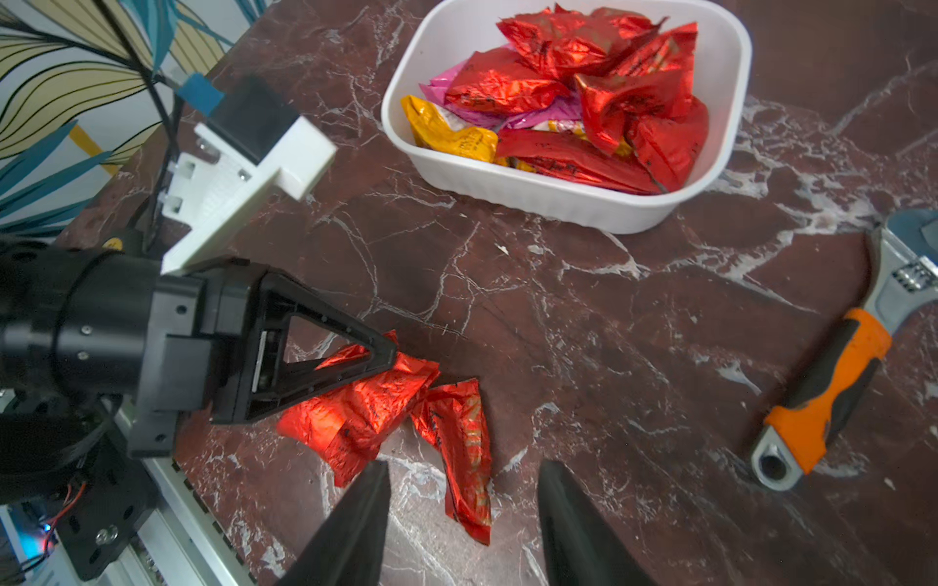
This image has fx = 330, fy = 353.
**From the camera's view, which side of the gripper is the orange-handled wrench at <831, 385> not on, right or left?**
left

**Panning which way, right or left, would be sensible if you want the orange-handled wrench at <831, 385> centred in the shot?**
right

